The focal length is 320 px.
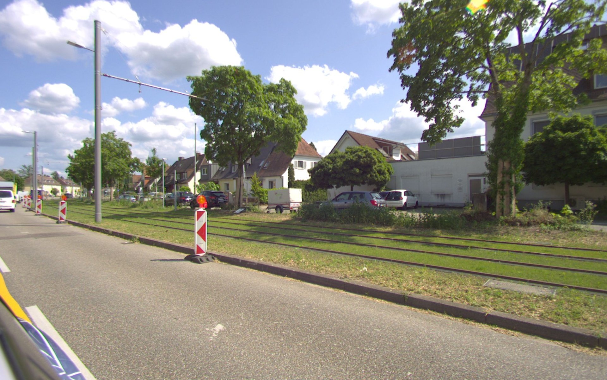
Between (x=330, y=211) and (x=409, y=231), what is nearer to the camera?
(x=409, y=231)

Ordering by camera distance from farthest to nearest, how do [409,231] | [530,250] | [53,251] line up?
[409,231], [53,251], [530,250]

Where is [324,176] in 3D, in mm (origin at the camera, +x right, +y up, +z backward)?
(2210, 1044, -27304)

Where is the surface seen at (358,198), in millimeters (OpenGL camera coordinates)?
(3108, -459, -16491)

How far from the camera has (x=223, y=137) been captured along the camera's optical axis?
2357 cm

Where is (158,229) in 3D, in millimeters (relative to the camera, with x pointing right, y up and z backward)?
(-5324, -1498, -11999)

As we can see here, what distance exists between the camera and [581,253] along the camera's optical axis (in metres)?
7.01

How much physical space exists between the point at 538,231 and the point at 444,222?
295 centimetres

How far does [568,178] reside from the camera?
701 inches

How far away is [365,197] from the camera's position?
562 inches

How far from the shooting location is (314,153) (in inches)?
1732

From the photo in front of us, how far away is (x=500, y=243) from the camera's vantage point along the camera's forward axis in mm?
8263

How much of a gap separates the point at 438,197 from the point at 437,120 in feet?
48.5

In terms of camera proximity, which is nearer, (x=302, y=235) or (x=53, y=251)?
(x=53, y=251)

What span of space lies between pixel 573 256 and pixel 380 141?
1147 inches

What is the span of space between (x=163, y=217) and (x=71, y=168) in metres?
76.2

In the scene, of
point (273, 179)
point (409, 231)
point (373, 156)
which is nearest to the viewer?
point (409, 231)

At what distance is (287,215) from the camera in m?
17.6

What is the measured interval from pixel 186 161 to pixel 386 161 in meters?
55.3

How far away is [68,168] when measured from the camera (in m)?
78.8

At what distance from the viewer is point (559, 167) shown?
16.7 m

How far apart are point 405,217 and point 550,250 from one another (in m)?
5.89

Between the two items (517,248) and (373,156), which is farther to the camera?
(373,156)
